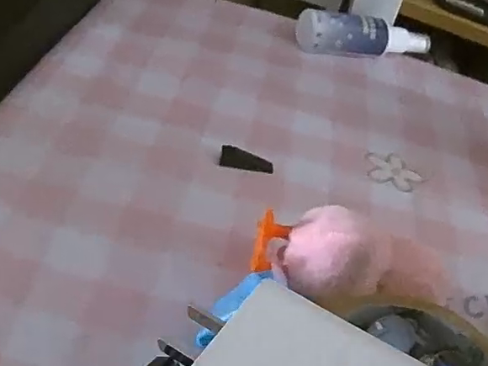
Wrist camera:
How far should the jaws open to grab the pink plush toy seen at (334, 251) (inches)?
The pink plush toy seen at (334, 251): about 1.3in.
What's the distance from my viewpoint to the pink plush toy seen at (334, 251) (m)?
The camera is 0.247m from the pink plush toy seen at (334, 251).
